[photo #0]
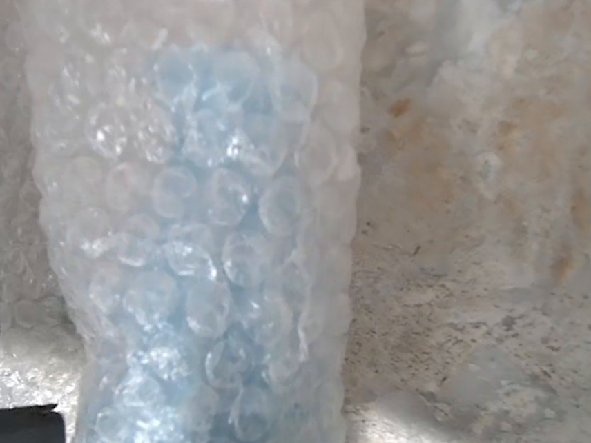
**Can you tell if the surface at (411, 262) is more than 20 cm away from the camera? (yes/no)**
no

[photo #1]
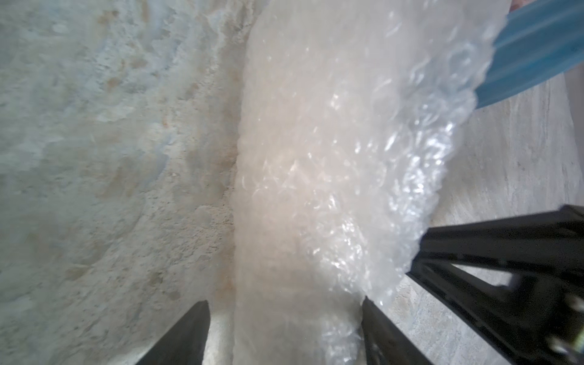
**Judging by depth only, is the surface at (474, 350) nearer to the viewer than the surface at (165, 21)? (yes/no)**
no

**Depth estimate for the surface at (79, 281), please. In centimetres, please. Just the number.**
9.4

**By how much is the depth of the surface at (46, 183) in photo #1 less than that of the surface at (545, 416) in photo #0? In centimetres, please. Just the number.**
2.9

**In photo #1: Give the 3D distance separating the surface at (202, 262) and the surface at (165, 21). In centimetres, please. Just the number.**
13.0

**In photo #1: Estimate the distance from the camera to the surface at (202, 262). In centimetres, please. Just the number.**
11.4

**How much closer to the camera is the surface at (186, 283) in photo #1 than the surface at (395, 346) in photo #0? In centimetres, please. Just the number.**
2.1

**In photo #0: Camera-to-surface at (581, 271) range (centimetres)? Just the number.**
11.9

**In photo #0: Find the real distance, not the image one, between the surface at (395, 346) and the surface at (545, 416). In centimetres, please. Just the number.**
4.2

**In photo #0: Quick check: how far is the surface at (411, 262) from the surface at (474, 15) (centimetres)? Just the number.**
6.0

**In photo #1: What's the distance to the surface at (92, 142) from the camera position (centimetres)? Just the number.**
9.9

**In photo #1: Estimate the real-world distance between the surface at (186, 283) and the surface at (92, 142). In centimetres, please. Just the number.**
8.1

